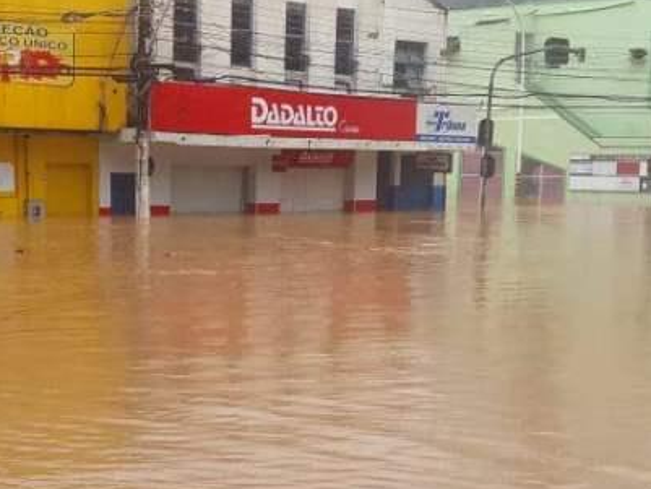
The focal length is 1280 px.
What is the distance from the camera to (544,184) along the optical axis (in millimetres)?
52829

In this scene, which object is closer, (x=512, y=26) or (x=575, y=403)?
(x=575, y=403)

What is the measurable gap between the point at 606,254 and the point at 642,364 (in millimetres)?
13198

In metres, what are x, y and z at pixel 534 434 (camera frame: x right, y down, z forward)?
(1.16, 1.06, 7.20)

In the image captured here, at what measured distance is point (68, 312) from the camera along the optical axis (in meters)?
12.3

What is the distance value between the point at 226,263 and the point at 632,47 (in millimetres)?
37395

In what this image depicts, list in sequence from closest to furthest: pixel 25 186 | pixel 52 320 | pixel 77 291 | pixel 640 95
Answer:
pixel 52 320 < pixel 77 291 < pixel 25 186 < pixel 640 95

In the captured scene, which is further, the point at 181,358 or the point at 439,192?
the point at 439,192

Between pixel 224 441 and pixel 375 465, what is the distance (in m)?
0.88

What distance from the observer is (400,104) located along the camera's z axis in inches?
1571

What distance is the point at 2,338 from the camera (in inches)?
411

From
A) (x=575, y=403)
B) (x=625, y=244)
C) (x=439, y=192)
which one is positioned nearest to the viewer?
(x=575, y=403)

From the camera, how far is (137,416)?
7.39m

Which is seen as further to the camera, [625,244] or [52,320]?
[625,244]

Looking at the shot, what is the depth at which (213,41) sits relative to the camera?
117 ft

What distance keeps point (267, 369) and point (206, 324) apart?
2.57m

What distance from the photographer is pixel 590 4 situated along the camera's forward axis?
177 ft

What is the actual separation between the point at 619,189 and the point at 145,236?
30.0 meters

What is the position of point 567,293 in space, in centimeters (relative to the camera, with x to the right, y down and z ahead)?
(284, 58, 1543)

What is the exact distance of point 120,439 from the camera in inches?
266

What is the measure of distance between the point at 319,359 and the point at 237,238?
53.6 feet

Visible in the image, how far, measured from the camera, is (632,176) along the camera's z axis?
169 feet

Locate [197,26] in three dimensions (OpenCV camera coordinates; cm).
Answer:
(-355, -600, 3536)
